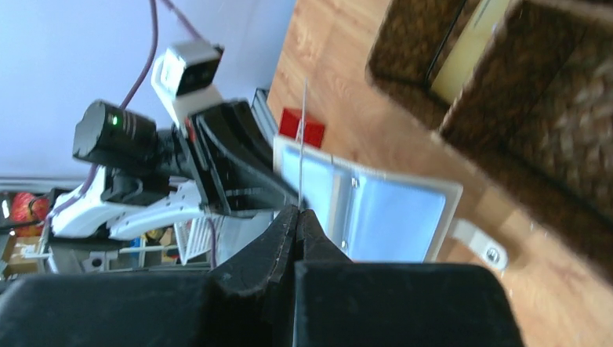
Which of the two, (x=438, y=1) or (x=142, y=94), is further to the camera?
(x=142, y=94)

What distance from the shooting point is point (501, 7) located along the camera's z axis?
0.27 m

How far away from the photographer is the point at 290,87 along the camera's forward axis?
2.074ft

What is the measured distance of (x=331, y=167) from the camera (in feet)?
0.86

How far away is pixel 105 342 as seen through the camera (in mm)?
30

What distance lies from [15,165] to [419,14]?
85.4 centimetres

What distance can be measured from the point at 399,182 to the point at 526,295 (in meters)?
0.13

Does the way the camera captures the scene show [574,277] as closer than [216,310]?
No

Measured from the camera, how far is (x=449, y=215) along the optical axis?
24.0cm

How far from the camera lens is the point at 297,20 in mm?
614

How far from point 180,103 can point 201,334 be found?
291 millimetres

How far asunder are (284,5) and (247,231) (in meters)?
0.51

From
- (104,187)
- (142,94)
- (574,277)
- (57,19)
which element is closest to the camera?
(574,277)

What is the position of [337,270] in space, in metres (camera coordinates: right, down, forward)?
(0.003, 0.010, 0.034)

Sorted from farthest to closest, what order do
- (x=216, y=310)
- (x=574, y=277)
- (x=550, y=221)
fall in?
(x=574, y=277), (x=550, y=221), (x=216, y=310)

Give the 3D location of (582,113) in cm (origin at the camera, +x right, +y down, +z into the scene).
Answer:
(18.1, -4.0, 21.5)

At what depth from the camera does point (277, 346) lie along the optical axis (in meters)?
0.07

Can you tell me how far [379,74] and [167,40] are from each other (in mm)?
507

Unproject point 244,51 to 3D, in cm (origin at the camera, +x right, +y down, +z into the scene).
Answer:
(-13.0, -25.9, 71.2)

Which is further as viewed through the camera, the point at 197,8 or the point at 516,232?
the point at 197,8

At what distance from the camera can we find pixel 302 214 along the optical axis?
0.454ft

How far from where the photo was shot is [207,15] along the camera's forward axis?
25.18 inches

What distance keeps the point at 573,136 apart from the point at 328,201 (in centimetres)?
17.6
